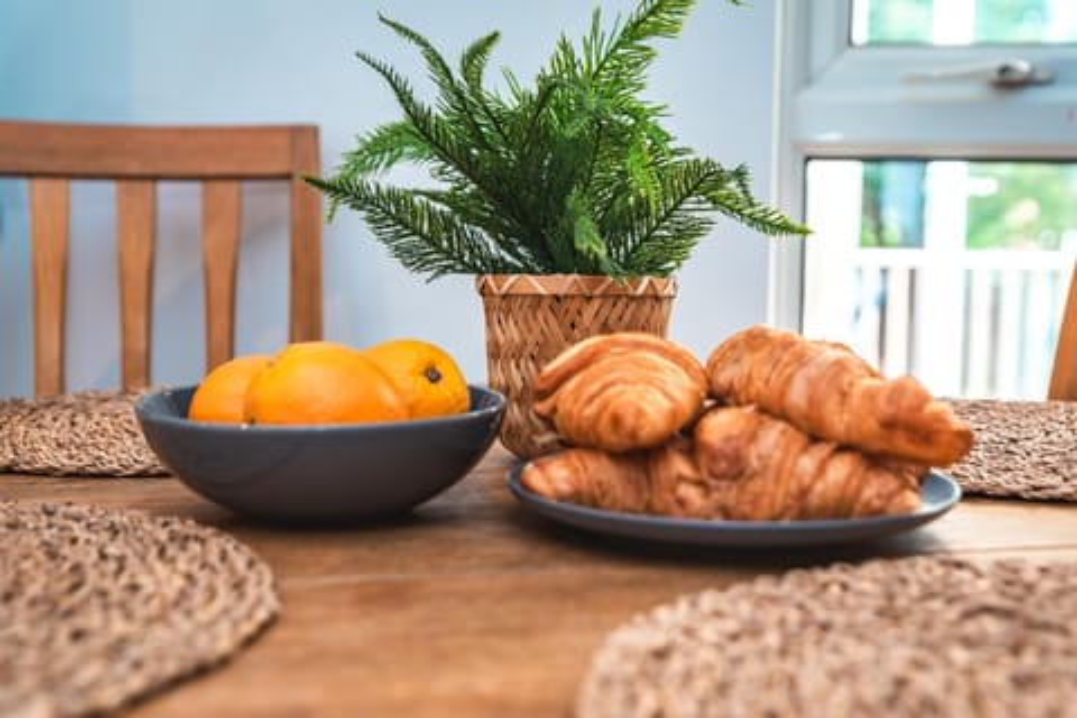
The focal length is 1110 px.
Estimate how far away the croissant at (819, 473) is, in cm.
54.6
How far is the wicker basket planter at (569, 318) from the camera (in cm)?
78.4
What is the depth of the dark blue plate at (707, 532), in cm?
53.1
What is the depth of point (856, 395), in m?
0.54
